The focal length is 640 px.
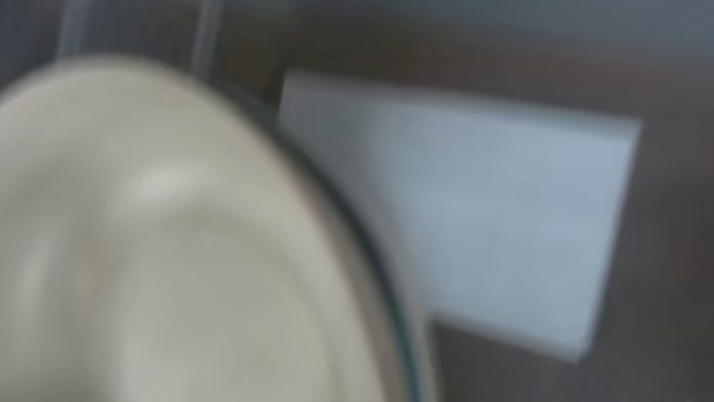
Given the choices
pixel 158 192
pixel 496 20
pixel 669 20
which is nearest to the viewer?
pixel 669 20

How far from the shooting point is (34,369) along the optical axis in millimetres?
249

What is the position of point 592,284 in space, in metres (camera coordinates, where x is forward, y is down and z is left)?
(0.195, 0.026, -0.074)

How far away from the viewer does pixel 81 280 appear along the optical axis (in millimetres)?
248

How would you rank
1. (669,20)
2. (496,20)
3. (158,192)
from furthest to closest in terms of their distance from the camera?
(158,192)
(496,20)
(669,20)

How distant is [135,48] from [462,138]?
149mm

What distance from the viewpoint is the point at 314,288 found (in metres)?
0.21

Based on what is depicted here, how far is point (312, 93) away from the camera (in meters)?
0.24

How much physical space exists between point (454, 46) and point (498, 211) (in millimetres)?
58

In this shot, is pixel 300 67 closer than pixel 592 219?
No

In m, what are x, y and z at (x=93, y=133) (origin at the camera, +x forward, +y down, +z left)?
(0.218, -0.023, 0.088)

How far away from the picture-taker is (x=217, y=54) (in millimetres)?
256

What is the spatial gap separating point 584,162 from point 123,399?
0.619ft

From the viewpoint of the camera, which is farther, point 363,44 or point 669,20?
point 363,44

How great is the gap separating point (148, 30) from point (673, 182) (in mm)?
210

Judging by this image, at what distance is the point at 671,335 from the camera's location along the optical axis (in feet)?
0.61

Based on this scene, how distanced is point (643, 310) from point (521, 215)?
47 millimetres

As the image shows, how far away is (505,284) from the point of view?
207 millimetres

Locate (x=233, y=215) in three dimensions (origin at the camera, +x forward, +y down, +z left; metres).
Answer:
(0.221, 0.005, 0.042)

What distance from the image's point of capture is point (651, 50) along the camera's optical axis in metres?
0.19

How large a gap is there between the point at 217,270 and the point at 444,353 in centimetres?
8.5

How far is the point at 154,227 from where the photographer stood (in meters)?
0.24
